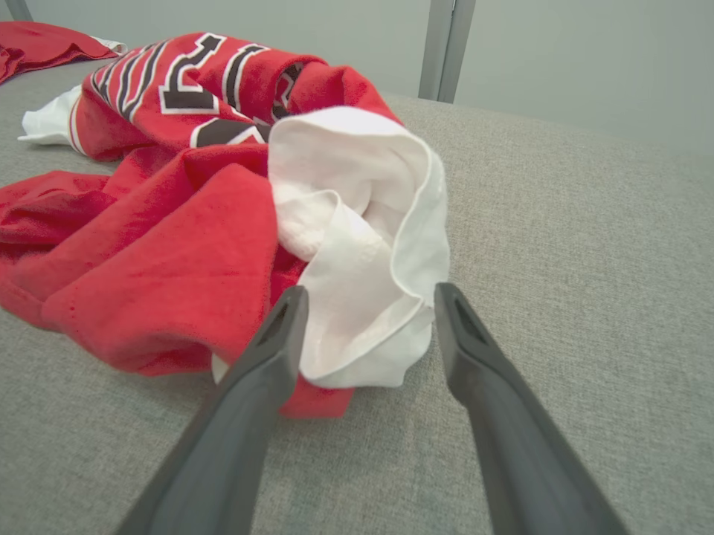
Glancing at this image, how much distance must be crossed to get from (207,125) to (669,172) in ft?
1.146

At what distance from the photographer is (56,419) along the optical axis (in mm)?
142

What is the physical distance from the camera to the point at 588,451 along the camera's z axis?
138 millimetres

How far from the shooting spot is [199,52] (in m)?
0.167

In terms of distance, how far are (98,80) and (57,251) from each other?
0.302 ft

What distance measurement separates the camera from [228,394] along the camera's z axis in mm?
70

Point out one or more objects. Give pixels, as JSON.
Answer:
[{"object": "bunched white sleeve", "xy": [358, 224]}]

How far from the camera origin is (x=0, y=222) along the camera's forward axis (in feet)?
0.558

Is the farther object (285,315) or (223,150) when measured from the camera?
(223,150)

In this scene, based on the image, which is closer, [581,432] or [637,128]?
[581,432]

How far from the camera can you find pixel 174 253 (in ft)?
0.362

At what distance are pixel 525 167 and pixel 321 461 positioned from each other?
0.246m

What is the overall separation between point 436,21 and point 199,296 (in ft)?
2.120

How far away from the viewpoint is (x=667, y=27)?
49.2 cm

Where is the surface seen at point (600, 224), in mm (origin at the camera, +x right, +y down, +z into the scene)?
(156, -28, 229)

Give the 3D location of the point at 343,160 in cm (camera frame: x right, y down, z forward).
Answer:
(-0.3, -3.1, 10.6)

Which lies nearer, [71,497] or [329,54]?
[71,497]

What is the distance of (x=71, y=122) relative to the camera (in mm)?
242
